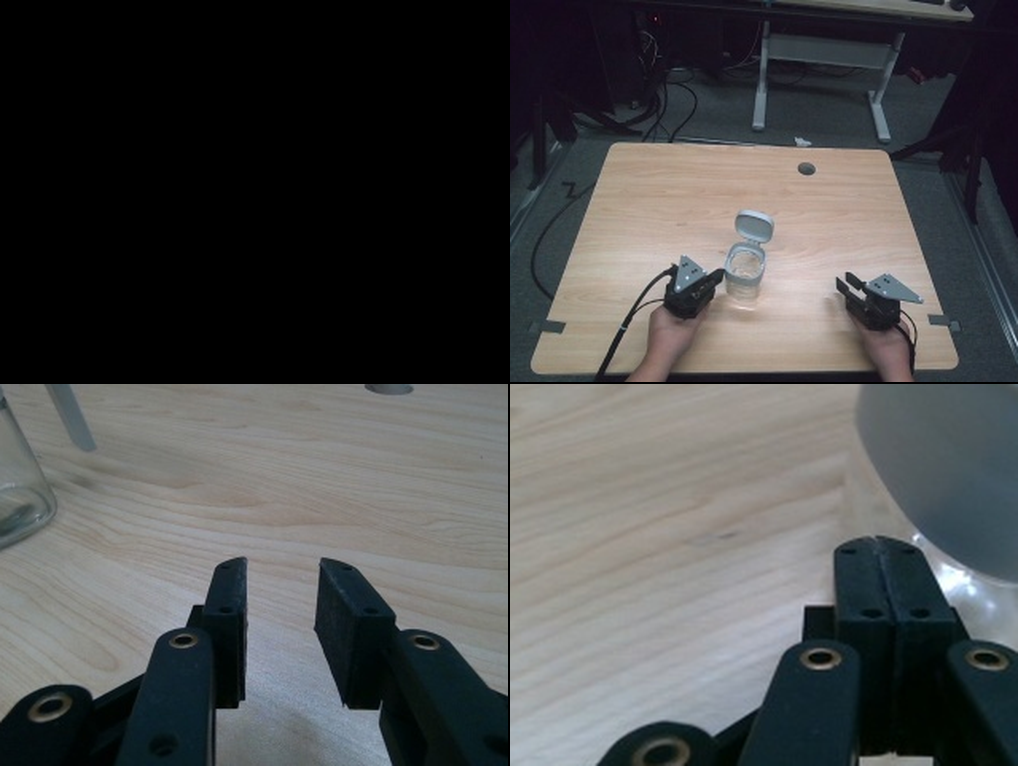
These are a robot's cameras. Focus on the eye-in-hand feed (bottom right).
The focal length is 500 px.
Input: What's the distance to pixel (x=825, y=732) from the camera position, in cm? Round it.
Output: About 6 centimetres.
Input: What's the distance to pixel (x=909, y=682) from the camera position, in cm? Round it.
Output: About 8 centimetres.
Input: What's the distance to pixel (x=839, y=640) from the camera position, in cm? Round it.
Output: About 8 centimetres.
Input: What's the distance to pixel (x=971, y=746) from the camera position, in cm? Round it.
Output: About 6 centimetres.
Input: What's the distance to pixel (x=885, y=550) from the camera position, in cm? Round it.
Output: About 13 centimetres.
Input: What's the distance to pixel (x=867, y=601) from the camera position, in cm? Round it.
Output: About 9 centimetres.
